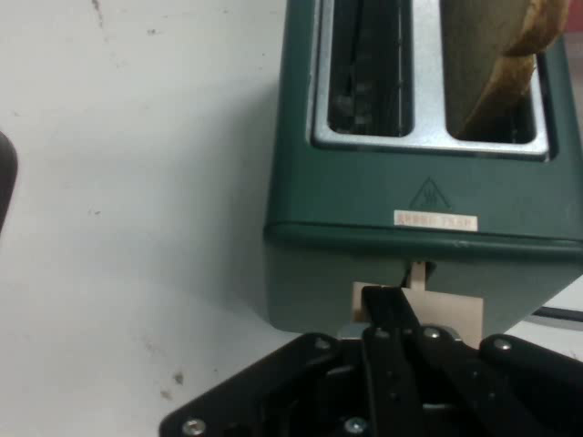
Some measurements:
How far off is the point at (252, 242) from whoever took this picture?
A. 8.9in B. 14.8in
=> B
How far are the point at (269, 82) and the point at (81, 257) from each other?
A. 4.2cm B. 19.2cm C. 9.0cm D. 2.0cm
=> B
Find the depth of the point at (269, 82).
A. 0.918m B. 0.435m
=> B
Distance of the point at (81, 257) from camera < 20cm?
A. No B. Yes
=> A
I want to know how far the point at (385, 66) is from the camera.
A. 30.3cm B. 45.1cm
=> A
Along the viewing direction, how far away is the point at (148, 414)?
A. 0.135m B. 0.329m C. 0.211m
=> B
